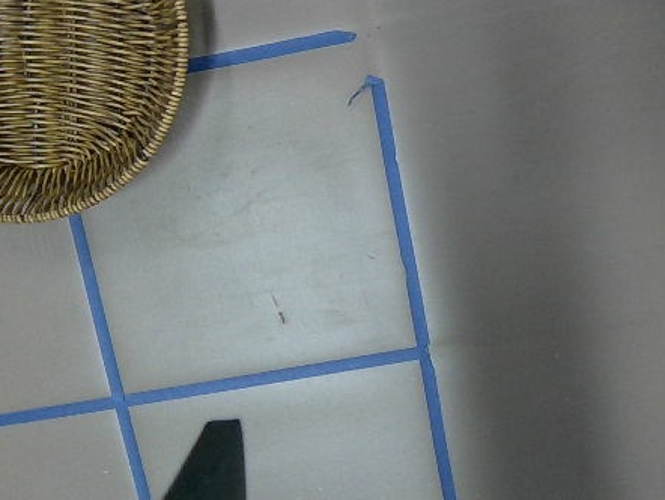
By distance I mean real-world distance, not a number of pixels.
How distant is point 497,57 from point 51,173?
1.062 feet

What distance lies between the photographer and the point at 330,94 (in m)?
0.491

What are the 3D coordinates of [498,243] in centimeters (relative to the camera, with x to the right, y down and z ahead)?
(12.1, -0.5, 50.4)

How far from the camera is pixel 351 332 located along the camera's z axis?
53.2 centimetres

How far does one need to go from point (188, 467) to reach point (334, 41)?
0.394 m

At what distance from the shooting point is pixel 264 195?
0.514 m

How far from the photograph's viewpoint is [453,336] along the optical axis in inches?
20.62

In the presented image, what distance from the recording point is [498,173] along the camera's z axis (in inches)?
19.36

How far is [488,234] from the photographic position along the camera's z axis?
0.503 metres

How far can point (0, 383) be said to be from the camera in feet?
1.876

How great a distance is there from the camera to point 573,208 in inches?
19.36

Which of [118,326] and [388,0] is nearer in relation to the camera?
[388,0]

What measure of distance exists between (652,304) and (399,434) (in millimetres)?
214

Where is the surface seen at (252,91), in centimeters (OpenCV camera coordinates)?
(-5.6, -11.2, 49.7)

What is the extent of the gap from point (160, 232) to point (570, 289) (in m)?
0.305

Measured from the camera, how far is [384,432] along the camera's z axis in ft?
1.799

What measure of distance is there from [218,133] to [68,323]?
7.37 inches

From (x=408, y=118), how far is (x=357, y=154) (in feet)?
0.146

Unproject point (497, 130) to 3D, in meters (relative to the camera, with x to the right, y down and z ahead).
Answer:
(0.116, -0.084, 0.484)

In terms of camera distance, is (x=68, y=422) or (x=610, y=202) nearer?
(x=610, y=202)

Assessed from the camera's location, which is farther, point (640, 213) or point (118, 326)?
point (118, 326)

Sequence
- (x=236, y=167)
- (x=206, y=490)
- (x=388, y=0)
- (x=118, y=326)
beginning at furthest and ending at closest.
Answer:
(x=118, y=326)
(x=236, y=167)
(x=388, y=0)
(x=206, y=490)

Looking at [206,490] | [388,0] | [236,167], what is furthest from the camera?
[236,167]
